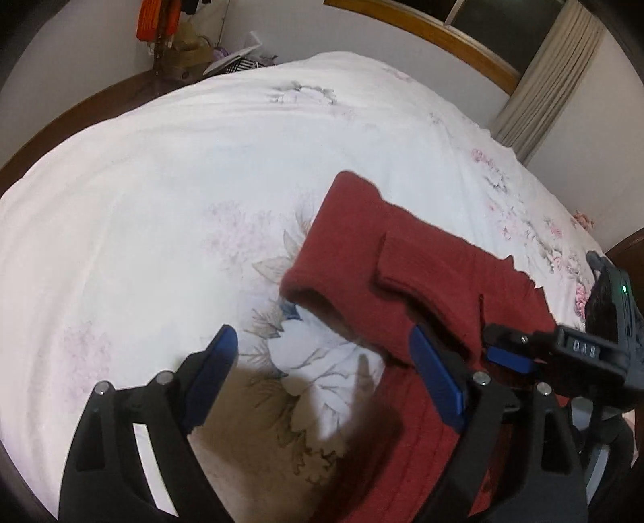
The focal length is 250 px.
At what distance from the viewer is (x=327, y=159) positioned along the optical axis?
30.7cm

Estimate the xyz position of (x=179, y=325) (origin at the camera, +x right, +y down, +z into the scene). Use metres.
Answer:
(-0.091, 0.039, 0.135)

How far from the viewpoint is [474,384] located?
0.215 ft

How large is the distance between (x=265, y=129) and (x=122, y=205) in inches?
8.57

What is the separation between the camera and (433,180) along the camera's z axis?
40.1cm

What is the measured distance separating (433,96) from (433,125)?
391 mm

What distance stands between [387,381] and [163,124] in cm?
39.2

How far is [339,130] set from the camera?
1.230ft

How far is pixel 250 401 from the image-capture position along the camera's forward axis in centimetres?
12.2

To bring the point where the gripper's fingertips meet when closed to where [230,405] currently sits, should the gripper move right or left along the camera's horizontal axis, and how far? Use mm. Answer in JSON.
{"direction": "left", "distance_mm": 53}

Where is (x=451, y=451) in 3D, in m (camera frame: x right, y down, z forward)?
(0.102, 0.149, 0.136)

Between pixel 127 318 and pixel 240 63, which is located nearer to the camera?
pixel 127 318

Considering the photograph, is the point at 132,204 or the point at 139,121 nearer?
the point at 132,204

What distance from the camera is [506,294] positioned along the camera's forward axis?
0.288 meters

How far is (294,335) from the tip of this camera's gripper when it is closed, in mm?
32

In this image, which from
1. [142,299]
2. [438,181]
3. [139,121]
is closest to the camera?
[142,299]

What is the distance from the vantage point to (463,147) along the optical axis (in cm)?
60.0

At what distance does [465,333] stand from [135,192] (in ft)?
1.024

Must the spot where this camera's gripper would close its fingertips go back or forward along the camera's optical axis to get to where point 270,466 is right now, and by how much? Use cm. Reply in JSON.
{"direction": "back", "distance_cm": 2.5}

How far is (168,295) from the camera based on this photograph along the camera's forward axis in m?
0.143

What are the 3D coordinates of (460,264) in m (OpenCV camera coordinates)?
(0.173, 0.000, 0.280)

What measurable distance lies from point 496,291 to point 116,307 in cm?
41.4

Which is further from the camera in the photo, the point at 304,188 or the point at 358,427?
the point at 304,188

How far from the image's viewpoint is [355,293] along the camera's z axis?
0.161m

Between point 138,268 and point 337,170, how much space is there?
0.820ft

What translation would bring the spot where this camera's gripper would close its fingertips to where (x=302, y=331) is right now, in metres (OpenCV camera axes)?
(-0.013, 0.009, 0.028)

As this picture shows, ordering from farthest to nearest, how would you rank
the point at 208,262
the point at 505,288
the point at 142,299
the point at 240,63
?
1. the point at 240,63
2. the point at 505,288
3. the point at 208,262
4. the point at 142,299
